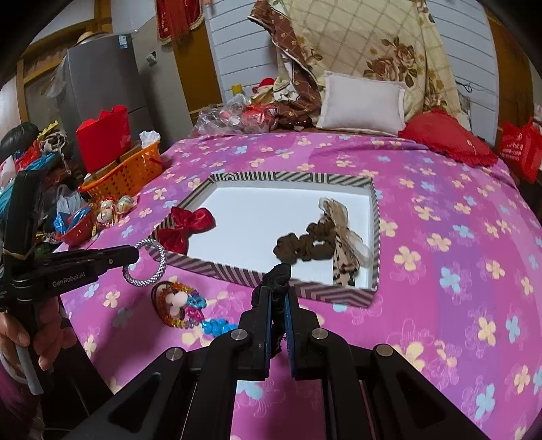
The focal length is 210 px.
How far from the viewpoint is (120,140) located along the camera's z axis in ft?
1.574

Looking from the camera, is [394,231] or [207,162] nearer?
[394,231]

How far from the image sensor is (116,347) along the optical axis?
7.57 inches

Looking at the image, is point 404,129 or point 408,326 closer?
point 408,326

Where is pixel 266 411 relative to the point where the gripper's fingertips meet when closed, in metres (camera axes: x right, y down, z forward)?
(-0.006, 0.113, 0.009)

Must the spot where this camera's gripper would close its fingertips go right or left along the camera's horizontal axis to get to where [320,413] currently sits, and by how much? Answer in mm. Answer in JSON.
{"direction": "right", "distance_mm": 40}

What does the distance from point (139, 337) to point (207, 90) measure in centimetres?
150.5

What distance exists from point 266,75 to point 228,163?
0.850m

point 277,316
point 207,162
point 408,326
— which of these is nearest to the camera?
point 277,316

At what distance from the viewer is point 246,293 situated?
0.785 ft

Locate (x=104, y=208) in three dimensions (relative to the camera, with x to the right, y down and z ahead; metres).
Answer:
(-0.473, -0.090, 0.442)

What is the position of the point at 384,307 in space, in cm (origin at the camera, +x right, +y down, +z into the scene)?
(12.0, 7.2, 19.3)

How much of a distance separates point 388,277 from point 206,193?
36.9 centimetres

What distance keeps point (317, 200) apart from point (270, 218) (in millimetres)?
89

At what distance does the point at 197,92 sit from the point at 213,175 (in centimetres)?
123.2

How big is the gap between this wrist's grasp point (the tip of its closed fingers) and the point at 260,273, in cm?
8.1

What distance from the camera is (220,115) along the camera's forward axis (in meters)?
0.951

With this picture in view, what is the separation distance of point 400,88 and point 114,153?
1241 millimetres

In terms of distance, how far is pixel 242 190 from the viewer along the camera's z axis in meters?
0.416

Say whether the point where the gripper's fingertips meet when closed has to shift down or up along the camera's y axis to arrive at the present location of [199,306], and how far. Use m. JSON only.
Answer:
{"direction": "down", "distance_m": 0.041}

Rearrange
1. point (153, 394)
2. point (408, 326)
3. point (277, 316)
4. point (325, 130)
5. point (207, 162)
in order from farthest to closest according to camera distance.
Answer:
point (325, 130) → point (207, 162) → point (408, 326) → point (277, 316) → point (153, 394)

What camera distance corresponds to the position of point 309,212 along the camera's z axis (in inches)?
13.00

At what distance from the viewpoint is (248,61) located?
3.005 ft

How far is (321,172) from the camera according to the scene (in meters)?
0.439

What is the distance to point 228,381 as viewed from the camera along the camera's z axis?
0.050m

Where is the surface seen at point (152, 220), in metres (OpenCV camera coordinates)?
(-0.264, -0.044, 0.407)

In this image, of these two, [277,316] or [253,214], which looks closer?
[277,316]
